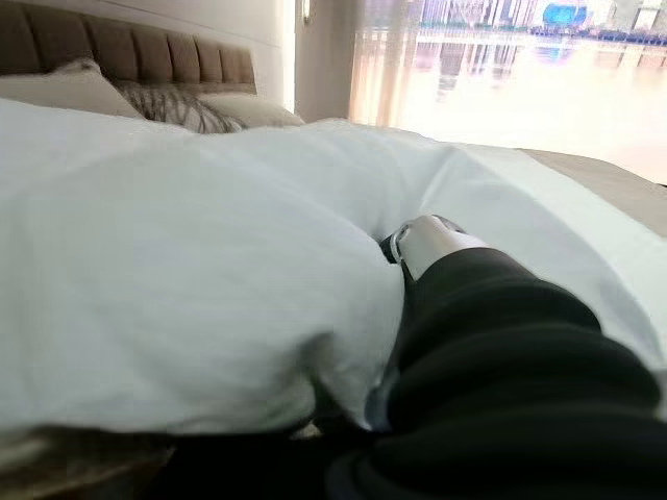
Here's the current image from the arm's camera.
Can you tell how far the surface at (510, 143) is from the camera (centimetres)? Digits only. 286.4
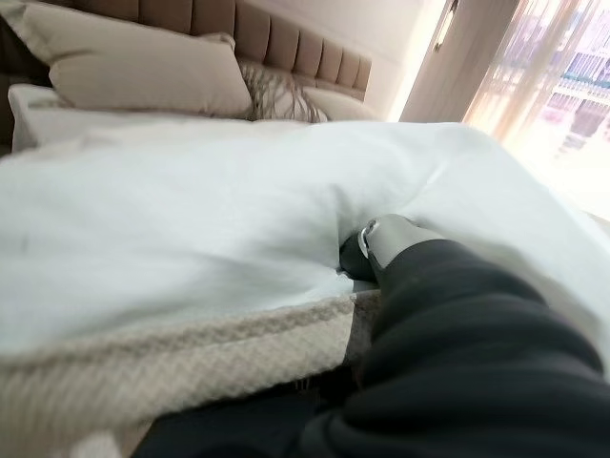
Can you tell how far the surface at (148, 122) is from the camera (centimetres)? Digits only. 74.2
